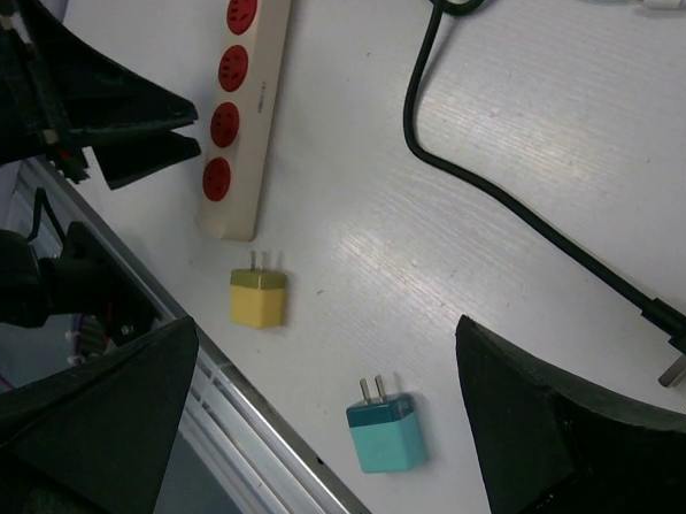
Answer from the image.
Q: Poking the teal plug seen at x=387, y=430 so it drifts toward the yellow plug seen at x=259, y=296: right or left side, as the camera sees it? Answer in JSON.
A: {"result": "right"}
Q: Sweeping the yellow plug seen at x=259, y=296 closer to the teal plug seen at x=387, y=430: fingers go on which side of the yellow plug seen at x=259, y=296, left or right, in the camera view? Answer in JSON.
A: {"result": "left"}
